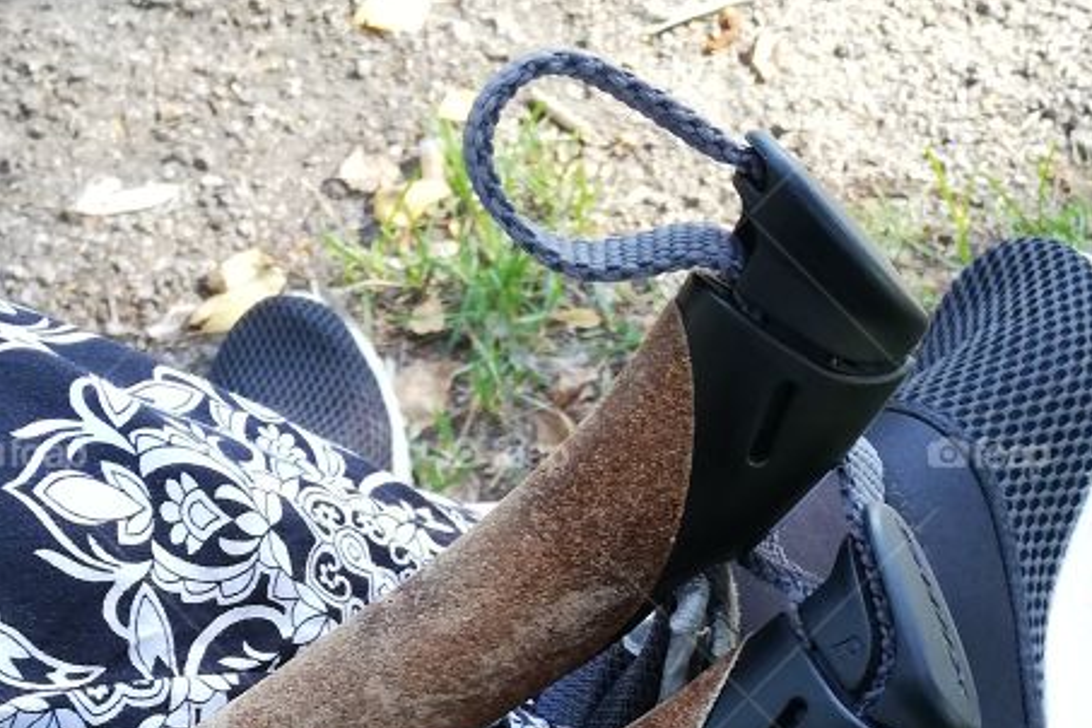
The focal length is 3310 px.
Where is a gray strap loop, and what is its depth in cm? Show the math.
Position in the image: (601, 251)
Edge pixels: (478, 92), (738, 263)
Size in the image = √((738 - 478)² + (263 - 92)²) = 311 px
Physical size ≈ 7.4 cm
Distance = focal length · physical size / size in the image = 3310 · 7.4 / 311 = 78.8 cm
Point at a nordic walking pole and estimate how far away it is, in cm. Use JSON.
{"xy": [370, 680], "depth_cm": 79.1}
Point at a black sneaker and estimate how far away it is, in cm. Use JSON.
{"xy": [1042, 659], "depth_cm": 87.8}
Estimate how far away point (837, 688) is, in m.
0.79
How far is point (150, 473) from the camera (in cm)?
80.1
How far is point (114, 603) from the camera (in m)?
0.79
